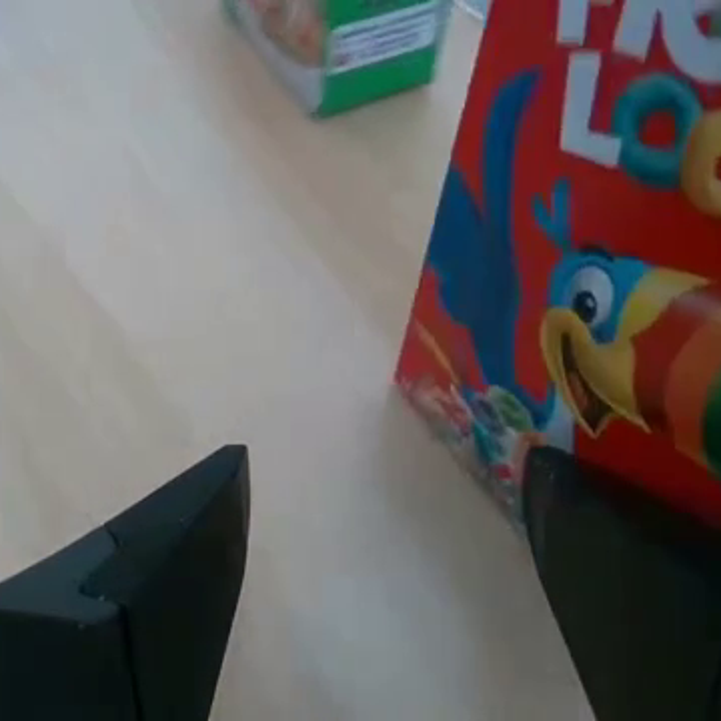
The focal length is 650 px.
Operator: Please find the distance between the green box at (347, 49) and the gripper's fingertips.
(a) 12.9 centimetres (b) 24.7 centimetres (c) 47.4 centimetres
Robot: a
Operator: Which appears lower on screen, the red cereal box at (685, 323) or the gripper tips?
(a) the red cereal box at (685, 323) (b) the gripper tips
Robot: b
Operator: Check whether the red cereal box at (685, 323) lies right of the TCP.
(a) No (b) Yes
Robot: b
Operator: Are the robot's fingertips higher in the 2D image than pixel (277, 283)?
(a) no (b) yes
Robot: a
